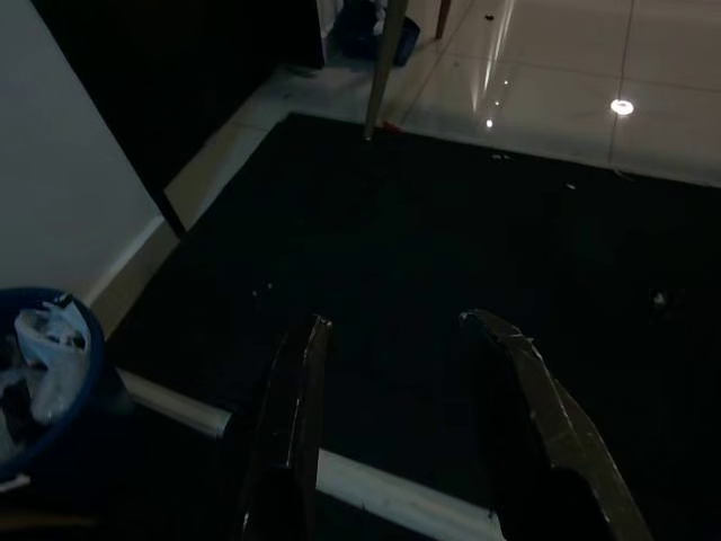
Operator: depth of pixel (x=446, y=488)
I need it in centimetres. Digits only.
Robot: 75.3
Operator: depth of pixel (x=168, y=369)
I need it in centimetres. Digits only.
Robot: 90.6
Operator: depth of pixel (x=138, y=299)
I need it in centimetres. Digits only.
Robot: 100.8
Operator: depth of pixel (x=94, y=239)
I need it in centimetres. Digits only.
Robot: 88.5
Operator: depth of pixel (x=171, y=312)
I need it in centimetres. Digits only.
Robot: 98.0
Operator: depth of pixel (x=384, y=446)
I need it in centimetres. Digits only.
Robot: 79.5
